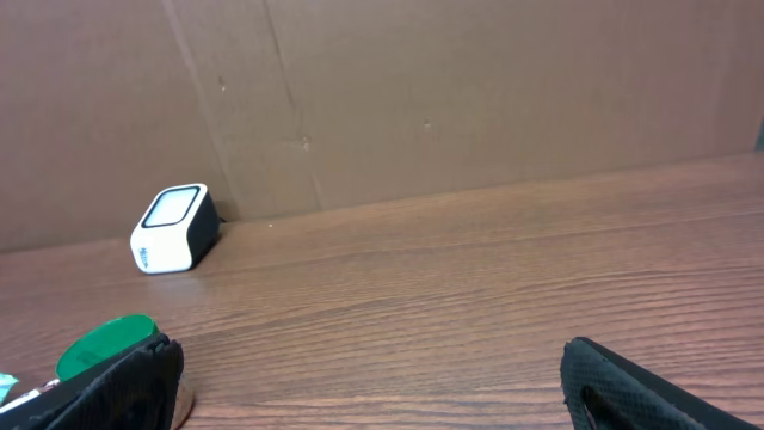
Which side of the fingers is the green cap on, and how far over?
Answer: 19.7 centimeters left.
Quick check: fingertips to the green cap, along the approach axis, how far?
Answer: ~16.0 centimeters.
